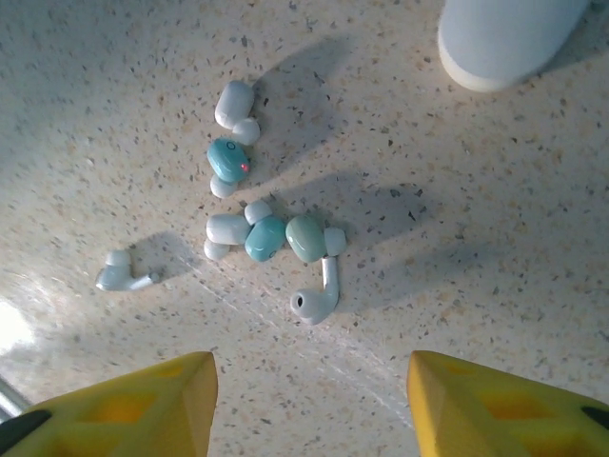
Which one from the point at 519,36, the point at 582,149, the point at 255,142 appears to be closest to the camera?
the point at 519,36

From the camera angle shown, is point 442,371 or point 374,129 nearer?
point 442,371

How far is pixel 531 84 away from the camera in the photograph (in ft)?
0.457

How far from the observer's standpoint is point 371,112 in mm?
157

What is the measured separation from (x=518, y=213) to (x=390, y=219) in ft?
0.162

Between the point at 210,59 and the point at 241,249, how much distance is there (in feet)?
0.301

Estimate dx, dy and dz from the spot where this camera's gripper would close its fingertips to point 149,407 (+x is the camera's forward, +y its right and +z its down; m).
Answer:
(-0.029, -0.029, -0.004)

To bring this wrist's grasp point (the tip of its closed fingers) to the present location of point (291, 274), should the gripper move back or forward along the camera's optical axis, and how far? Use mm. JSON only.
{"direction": "forward", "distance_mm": 83}

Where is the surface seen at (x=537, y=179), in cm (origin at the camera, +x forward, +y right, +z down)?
(14.2, 8.9, -2.0)

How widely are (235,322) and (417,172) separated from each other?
11.2cm

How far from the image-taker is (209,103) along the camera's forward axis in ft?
0.585

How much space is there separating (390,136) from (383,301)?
0.233 feet

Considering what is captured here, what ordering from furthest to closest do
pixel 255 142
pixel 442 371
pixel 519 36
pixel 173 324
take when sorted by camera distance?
pixel 173 324 > pixel 255 142 > pixel 519 36 > pixel 442 371

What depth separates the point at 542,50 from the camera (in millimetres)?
116

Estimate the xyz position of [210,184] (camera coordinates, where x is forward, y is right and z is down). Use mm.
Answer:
(183, -47, -24)

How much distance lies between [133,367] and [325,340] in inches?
4.57

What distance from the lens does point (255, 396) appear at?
189 millimetres

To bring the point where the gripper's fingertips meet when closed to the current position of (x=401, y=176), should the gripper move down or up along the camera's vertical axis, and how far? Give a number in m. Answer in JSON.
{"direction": "up", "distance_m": 0.058}

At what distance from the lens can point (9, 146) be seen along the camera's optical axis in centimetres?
21.9

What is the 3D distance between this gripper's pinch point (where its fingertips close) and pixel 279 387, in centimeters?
10.2

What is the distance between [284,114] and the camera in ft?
0.552

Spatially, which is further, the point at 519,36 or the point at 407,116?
the point at 407,116

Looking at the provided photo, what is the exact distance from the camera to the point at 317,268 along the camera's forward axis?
17.2 centimetres

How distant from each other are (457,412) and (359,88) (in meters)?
0.132

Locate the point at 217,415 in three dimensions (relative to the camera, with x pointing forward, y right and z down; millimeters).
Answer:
(197, -47, 97)

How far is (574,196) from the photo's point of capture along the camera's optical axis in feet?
0.457
